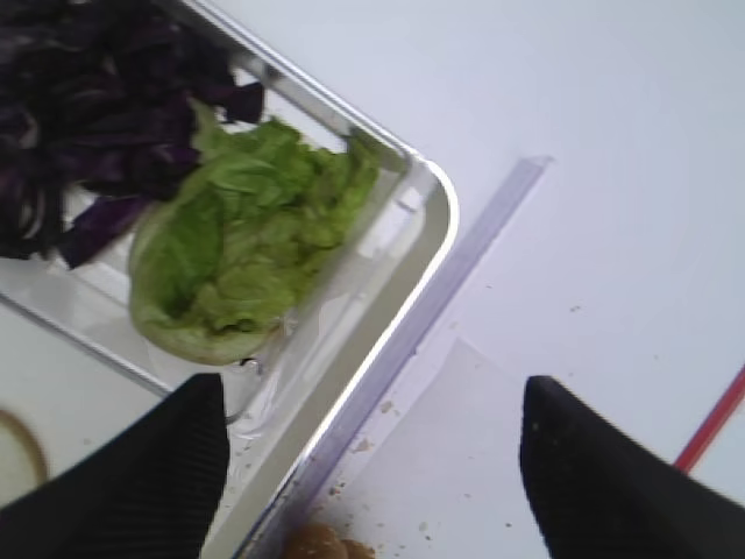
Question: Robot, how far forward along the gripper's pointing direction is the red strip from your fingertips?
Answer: 6.1 inches

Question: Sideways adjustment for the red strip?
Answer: right by 7.2 inches

